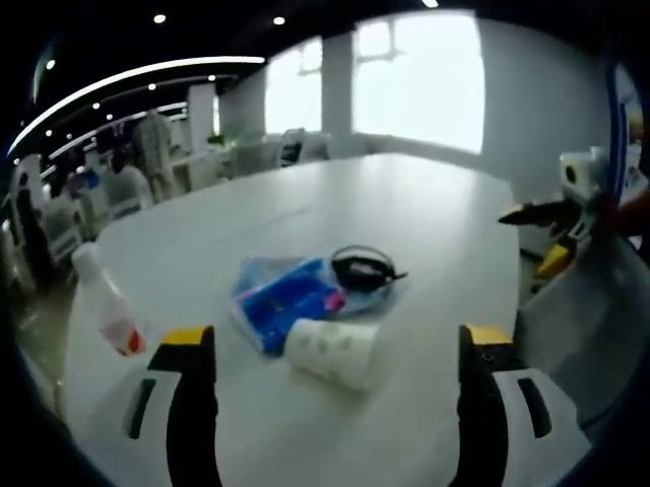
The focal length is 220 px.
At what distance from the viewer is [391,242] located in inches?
17.83

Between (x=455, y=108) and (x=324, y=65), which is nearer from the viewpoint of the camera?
(x=455, y=108)

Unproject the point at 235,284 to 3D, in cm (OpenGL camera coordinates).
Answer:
(-16.0, -7.4, -31.8)

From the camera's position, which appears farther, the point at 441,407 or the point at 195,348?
the point at 441,407

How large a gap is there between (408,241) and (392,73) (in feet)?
9.581

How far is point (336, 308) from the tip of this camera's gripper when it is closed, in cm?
17.3

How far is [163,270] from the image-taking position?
31.8 centimetres

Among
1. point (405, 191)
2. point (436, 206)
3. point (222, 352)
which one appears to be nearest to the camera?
point (222, 352)

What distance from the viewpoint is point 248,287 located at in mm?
314

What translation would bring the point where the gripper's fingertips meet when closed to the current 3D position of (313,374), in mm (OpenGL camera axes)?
(-20, -102, -82)

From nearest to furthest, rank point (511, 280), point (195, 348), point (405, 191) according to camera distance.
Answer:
point (195, 348) < point (511, 280) < point (405, 191)

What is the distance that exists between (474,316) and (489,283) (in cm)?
11.0

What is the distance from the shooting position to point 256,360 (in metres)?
0.213

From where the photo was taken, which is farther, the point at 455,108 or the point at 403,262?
the point at 455,108

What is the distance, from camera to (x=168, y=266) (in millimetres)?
330

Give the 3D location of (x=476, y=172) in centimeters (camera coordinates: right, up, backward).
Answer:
(117.8, 54.2, -143.5)

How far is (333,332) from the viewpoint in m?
0.222

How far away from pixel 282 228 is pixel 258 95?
528.0 cm

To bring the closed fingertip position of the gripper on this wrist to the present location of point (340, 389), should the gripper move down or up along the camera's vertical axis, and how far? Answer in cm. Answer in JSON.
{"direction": "down", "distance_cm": 11.3}

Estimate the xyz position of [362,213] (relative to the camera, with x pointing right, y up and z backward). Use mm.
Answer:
(75, 67, -567)

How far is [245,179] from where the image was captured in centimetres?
80.0

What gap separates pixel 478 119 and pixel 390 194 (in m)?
2.080

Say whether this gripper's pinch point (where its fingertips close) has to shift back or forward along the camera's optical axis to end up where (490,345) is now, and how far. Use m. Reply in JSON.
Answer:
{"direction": "back", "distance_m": 0.046}

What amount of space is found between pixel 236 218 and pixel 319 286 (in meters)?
0.320

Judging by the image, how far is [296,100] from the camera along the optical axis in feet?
11.715

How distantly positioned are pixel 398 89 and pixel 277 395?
10.279 ft

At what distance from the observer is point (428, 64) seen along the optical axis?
71.98 inches
